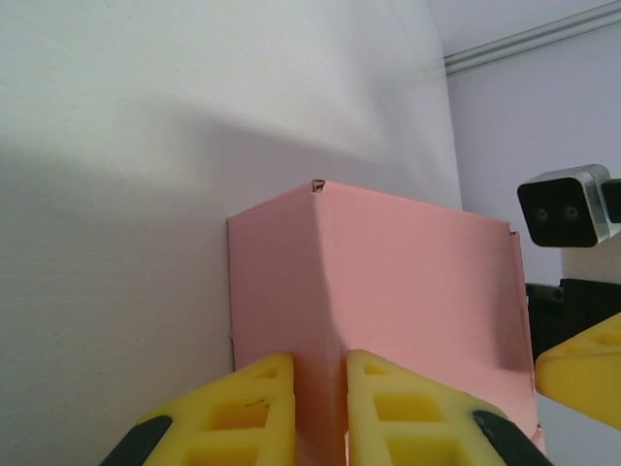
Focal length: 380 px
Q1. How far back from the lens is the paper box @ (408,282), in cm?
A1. That's 12.4 cm.

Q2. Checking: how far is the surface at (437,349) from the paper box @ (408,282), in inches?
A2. Estimated: 1.1 in.

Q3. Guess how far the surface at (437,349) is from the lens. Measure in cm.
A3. 13.2 cm from the camera.

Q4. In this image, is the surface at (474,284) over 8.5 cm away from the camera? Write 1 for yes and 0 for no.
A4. 1

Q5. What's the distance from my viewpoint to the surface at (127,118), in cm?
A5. Somewhere near 9.4 cm.

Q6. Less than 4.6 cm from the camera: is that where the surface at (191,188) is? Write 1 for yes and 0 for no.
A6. 0

